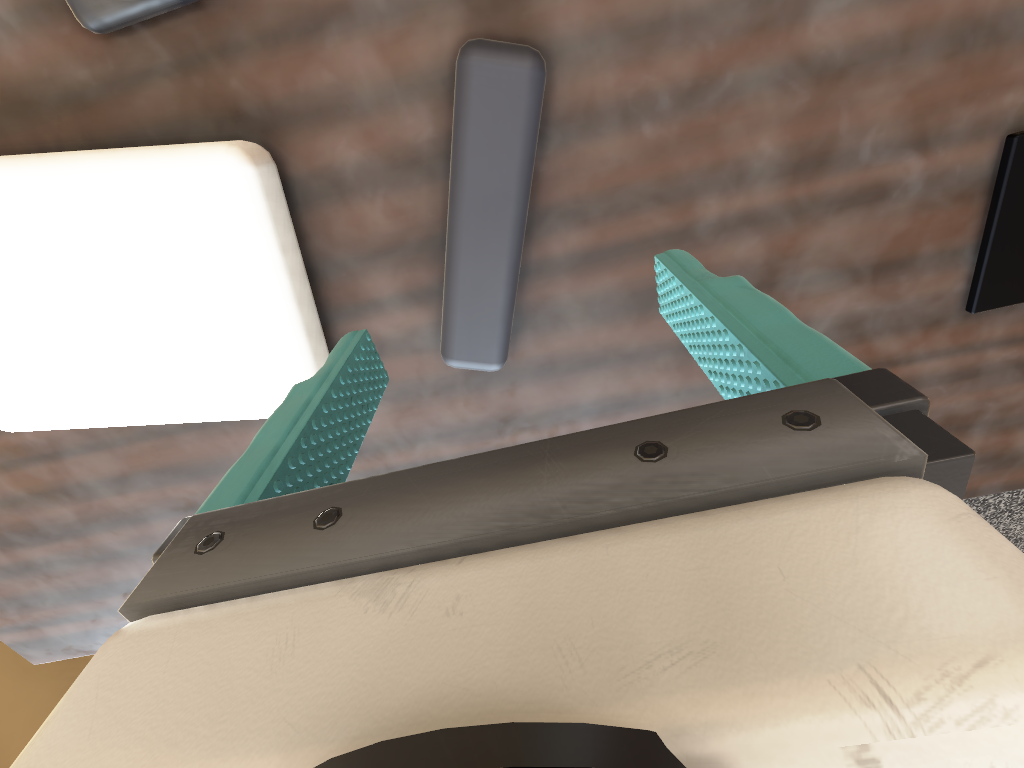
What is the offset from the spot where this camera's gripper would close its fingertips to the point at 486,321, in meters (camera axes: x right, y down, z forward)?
(-0.018, -0.018, 0.139)

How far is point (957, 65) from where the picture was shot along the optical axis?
0.277 meters

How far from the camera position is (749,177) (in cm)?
30.6

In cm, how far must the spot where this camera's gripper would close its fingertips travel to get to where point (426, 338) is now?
18.9

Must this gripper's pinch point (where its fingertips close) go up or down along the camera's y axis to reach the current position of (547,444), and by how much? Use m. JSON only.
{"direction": "down", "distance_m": 0.034}

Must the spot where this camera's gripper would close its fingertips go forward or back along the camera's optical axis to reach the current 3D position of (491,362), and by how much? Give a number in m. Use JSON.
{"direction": "forward", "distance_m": 0.155}

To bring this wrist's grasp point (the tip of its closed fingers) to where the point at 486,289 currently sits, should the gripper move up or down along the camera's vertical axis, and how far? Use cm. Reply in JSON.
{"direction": "up", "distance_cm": 3.8}

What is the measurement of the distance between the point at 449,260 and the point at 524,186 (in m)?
0.065

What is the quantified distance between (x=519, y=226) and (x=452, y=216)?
42 millimetres

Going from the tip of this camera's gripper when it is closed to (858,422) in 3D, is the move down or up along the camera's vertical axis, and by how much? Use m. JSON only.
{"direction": "down", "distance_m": 0.029}

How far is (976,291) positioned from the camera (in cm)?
33.8

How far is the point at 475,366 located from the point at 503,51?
188mm

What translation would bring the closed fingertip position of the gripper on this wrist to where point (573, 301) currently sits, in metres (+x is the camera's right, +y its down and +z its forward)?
(0.045, -0.036, 0.164)

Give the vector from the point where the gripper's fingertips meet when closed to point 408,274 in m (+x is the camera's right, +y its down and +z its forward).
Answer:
(-0.074, -0.053, 0.152)

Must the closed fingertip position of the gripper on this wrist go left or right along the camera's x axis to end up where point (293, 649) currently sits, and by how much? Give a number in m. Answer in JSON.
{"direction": "left", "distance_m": 0.025}

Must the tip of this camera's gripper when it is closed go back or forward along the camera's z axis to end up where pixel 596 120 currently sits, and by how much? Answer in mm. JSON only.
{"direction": "forward", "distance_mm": 105}

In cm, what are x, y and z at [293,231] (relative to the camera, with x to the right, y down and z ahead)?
(-14.2, -9.9, 30.9)

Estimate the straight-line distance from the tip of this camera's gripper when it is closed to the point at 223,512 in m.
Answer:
0.122

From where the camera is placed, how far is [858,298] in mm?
349

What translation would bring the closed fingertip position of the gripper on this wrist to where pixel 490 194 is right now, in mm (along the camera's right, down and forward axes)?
(-13, -88, 98)
